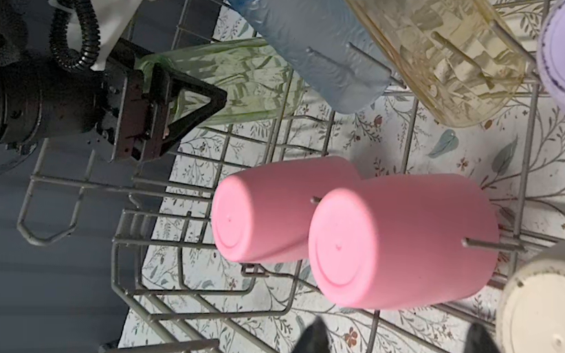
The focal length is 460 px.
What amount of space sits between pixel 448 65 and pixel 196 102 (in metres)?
0.224

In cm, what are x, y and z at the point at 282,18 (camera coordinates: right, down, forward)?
(0.0, -11.2, 35.0)

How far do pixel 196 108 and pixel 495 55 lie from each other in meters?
0.250

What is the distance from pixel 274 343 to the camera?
530mm

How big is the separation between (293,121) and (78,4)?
0.304m

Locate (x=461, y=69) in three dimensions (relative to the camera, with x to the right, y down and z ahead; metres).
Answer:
(0.112, -0.062, 0.270)

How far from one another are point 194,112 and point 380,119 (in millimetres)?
175

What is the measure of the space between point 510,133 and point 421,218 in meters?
0.135

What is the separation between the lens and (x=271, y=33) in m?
0.366

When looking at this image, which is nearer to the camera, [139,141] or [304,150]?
[139,141]

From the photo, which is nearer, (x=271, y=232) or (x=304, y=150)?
(x=271, y=232)

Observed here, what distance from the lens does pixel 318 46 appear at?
365 millimetres

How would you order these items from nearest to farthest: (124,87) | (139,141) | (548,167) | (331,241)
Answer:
(331,241), (548,167), (124,87), (139,141)

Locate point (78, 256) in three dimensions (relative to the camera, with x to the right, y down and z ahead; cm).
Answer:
(-30.6, 10.6, 87.1)

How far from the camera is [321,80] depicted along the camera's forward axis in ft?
1.290

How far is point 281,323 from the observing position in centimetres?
52.7

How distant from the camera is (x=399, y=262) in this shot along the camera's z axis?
0.247 metres

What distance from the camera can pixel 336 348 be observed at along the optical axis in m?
0.453

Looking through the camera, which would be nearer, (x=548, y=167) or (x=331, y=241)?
(x=331, y=241)

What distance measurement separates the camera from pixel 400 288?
256mm

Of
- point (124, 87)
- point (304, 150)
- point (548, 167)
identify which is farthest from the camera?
point (304, 150)

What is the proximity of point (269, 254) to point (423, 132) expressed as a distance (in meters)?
0.166

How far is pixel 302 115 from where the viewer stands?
571 millimetres
